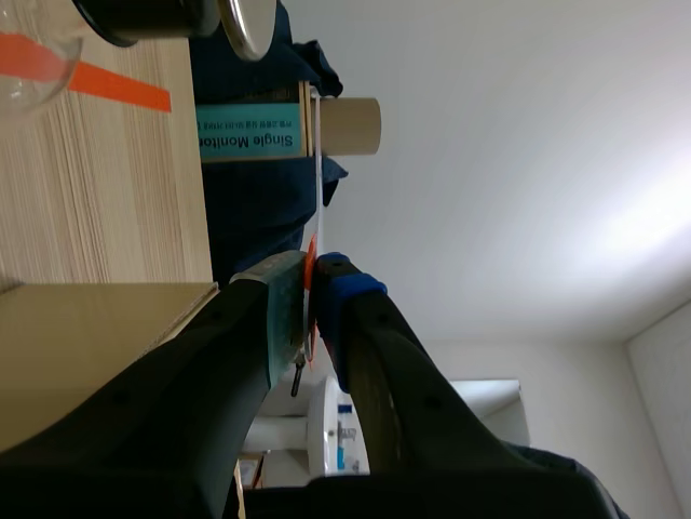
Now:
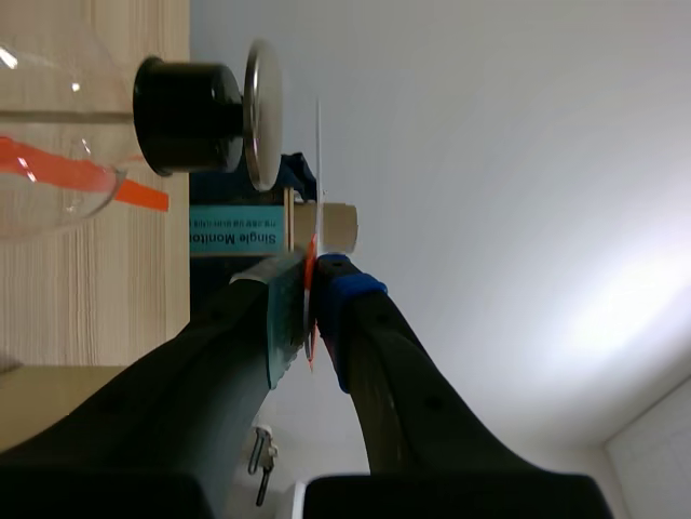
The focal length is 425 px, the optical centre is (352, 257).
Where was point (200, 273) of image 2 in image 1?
[213, 178]
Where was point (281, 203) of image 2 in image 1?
[296, 101]
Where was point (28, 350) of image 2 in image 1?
[27, 269]
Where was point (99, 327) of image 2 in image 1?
[107, 240]
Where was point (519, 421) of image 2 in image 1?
[542, 321]
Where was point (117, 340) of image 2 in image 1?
[128, 253]
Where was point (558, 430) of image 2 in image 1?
[580, 330]
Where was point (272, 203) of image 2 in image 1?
[286, 100]
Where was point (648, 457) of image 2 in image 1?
[668, 355]
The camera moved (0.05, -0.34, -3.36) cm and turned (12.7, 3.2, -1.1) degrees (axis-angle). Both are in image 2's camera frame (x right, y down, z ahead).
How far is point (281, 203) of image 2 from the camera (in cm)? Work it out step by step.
Same point in image 1: (296, 101)
Lens distortion: small
Without the rotation = (296, 101) rotated by (-12.7, -3.2, 1.1) degrees = (277, 199)
Parallax in x = 277 - 281 = -4 px, too small to triangulate
Depth ≈ 58.8 cm
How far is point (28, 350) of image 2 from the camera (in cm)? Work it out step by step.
Same point in image 1: (27, 269)
Lens distortion: small
Without the rotation = (27, 269) rotated by (-12.7, -3.2, 1.1) degrees = (-24, 361)
Parallax in x = -24 - 28 = -52 px
Pixels from centre = -24 - 352 = -376 px
Depth = (focal length × move right - pixels from centre × move ahead) / parallax = (425 × 0.05 - (-376) × (-3.36)) / (-52) = (21.25 - 1263.36) / (-52) = -1242.11 / (-52) = 23.9 cm
